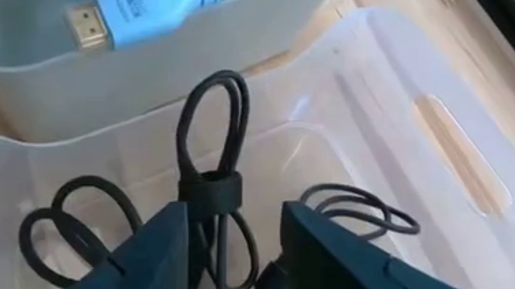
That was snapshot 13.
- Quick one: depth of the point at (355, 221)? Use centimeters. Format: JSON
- {"answer_cm": 23.7}
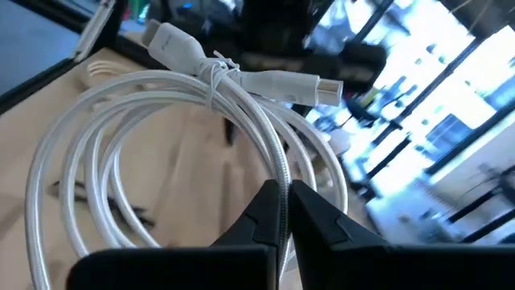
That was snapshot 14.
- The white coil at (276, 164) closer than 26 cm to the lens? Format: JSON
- {"answer": true}
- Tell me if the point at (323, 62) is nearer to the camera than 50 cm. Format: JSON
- {"answer": true}
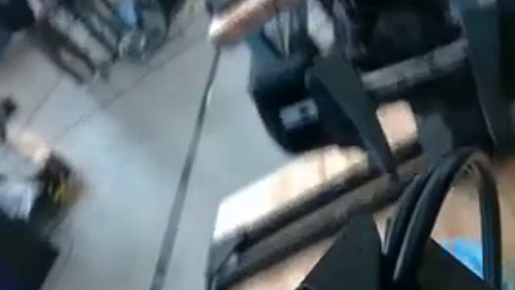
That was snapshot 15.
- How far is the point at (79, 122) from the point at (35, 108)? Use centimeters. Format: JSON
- {"answer_cm": 40.6}
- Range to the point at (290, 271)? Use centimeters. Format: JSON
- {"answer_cm": 64.7}
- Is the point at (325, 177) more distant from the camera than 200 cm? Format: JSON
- {"answer": false}
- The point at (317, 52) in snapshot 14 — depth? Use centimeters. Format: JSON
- {"answer_cm": 21.2}
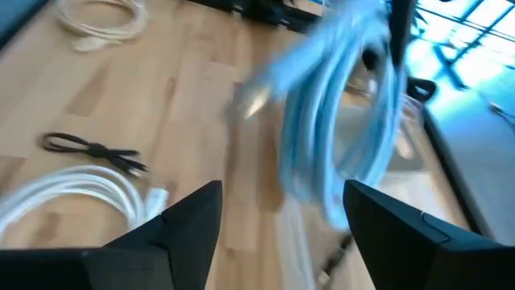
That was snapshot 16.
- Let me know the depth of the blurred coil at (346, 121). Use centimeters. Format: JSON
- {"answer_cm": 42.9}
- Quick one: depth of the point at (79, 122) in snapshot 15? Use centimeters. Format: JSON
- {"answer_cm": 559.4}
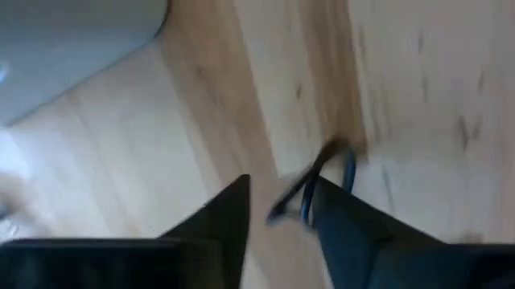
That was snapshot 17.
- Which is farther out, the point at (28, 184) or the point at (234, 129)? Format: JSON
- {"answer": "point at (28, 184)"}
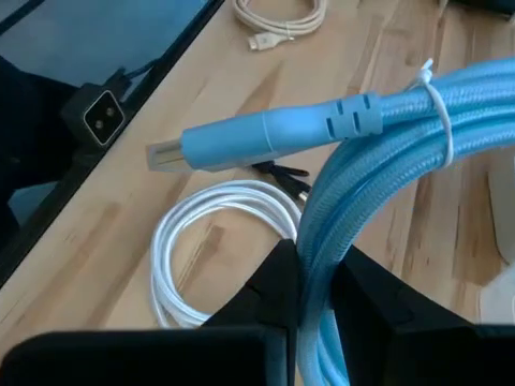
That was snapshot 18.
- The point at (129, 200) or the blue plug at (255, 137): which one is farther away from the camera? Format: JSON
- {"answer": "point at (129, 200)"}
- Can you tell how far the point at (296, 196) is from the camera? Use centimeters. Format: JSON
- {"answer_cm": 33.7}
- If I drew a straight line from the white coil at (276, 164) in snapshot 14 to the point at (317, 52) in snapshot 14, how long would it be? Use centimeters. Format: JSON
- {"answer_cm": 14.0}
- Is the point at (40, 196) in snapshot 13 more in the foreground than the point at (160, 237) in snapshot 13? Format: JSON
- {"answer": false}
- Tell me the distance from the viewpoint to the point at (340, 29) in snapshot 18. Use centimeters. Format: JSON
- {"answer_cm": 48.3}
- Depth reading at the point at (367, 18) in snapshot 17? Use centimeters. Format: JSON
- {"answer_cm": 10.1}
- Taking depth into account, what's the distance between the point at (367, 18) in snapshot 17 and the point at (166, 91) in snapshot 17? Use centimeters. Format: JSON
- {"answer_cm": 9.9}
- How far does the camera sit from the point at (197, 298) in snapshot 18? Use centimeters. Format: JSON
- {"answer_cm": 29.7}
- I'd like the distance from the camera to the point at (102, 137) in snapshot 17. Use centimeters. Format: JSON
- {"answer_cm": 15.7}
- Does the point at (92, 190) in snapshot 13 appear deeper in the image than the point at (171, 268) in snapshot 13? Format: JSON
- {"answer": true}
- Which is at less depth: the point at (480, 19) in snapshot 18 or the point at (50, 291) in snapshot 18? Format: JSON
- {"answer": "point at (50, 291) in snapshot 18"}
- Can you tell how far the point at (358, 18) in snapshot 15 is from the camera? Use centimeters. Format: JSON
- {"answer_cm": 31.6}
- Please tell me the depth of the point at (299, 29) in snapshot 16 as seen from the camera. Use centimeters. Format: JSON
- {"answer_cm": 62.1}
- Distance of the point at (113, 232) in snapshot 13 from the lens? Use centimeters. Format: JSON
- {"answer_cm": 20.0}
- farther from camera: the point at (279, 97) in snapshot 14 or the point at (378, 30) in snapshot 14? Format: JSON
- {"answer": "point at (378, 30) in snapshot 14"}
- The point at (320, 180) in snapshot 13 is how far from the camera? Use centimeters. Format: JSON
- {"answer_cm": 24.3}
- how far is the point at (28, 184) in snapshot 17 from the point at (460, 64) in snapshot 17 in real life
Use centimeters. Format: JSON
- {"answer_cm": 27.0}
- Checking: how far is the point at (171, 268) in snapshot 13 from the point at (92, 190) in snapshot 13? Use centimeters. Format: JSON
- {"answer_cm": 14.5}
